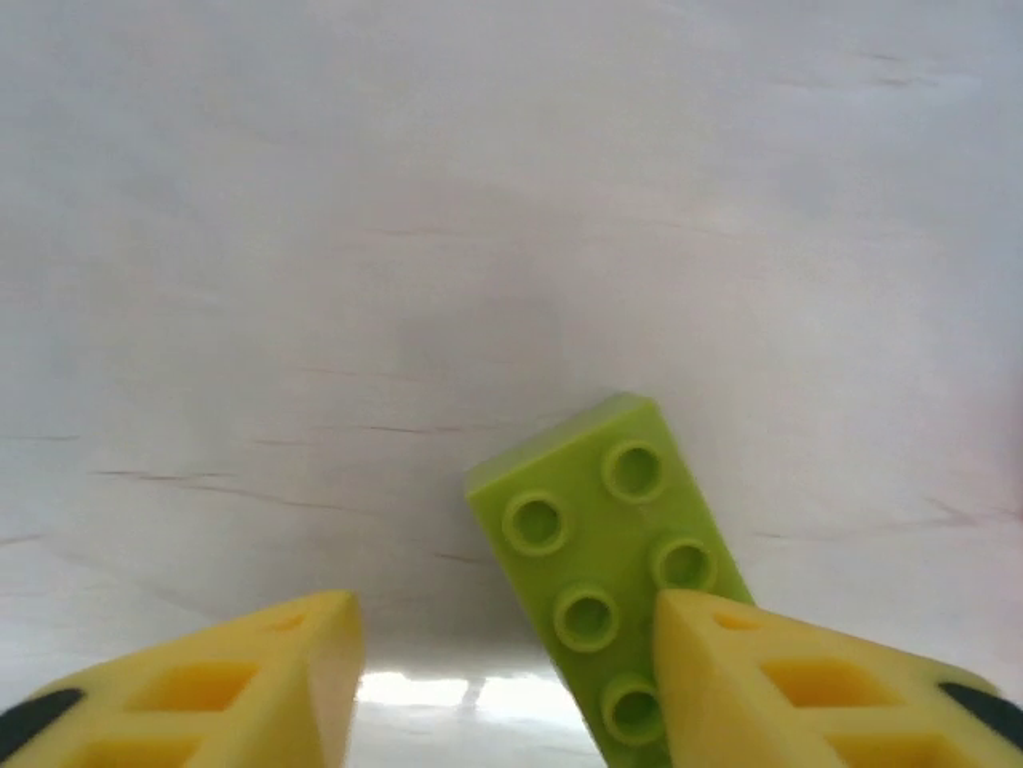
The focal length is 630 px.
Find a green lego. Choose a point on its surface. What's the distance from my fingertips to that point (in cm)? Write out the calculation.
Where the fingertips would meet: pixel (507, 623), depth: about 9.3 cm
Green lego: pixel (595, 516), depth: about 9.3 cm
Ahead = object depth - fingertip depth = 9.3 - 9.3 = 0.0 cm
Right of the fingertips: about 1.3 cm
Down from the fingertips: about -1.6 cm
Distance = sqrt(ahead^2 + right^2 + down^2) = sqrt(0.0^2 + 1.3^2 + (-1.6)^2) = 2.1 cm
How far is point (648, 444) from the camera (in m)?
0.091
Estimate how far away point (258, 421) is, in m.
0.110
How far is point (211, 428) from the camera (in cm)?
11.0
